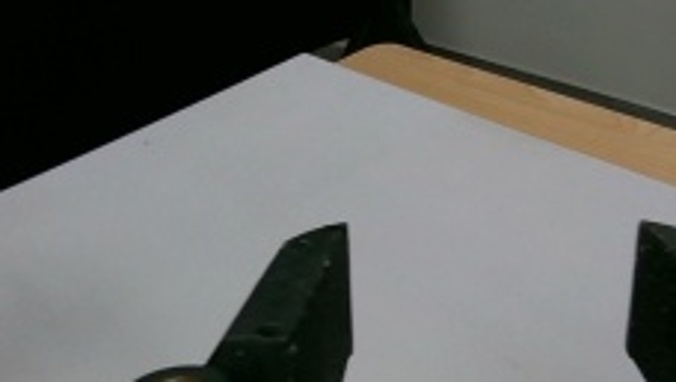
Prompt: At what distance from the camera does the spot at pixel 600,146 appear?
Response: approximately 17.9 inches

Prompt: Work out how far the spot at pixel 60,170 is from the camera's viewpoint.
Response: approximately 20.3 inches

Prompt: Would you say the spot at pixel 134,241 sits under 9 inches away from the camera?
Response: no

Prompt: What's the distance to the spot at pixel 549,125 from the camera position?
Response: approximately 19.3 inches

